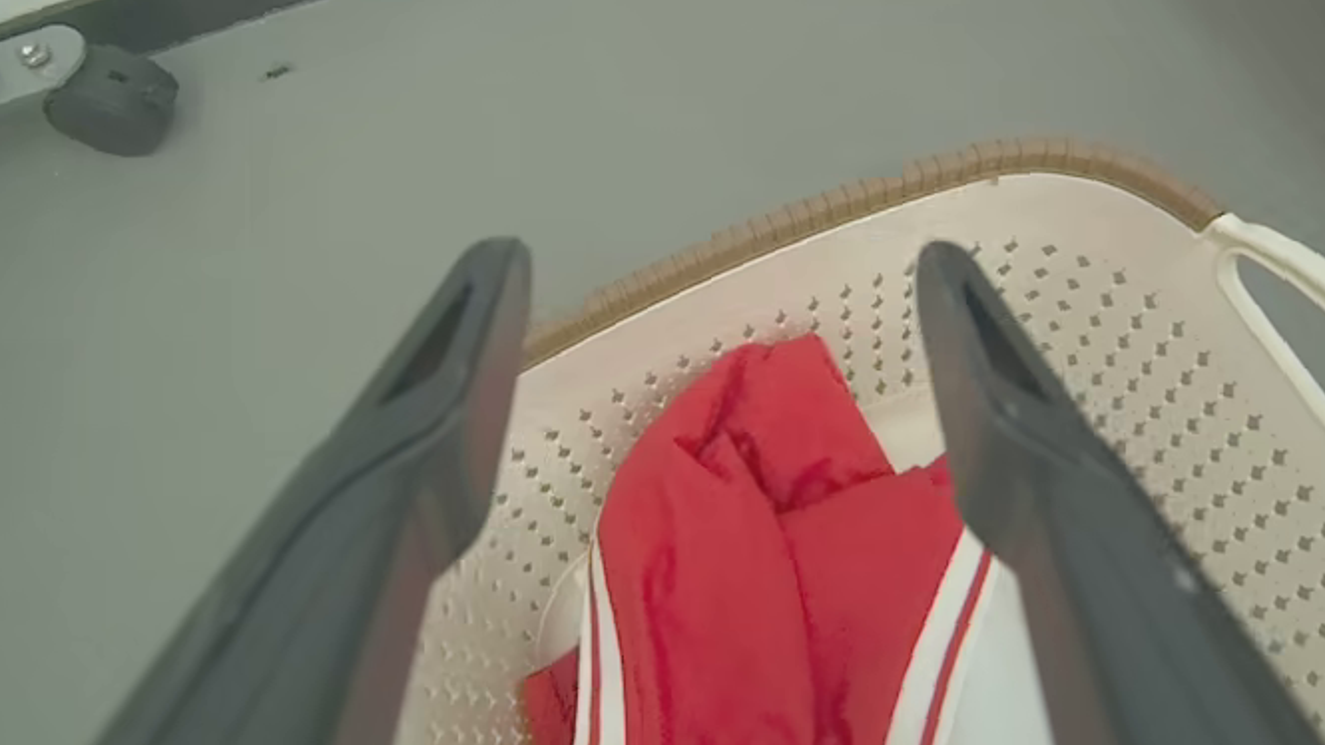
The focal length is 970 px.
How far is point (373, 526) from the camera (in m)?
0.071
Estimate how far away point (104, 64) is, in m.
0.488
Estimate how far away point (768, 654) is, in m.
0.284
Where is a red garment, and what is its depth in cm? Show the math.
Pixel: (742, 724)
Edges: (586, 589), (953, 683)
Span in the image = sqrt((953 - 586)^2 + (683 - 589)^2) = 379 px
Physical span: about 11.5 cm
Distance from the camera = focal length * physical span / span in the image = 970 * 11.5 / 379 = 29.4 cm
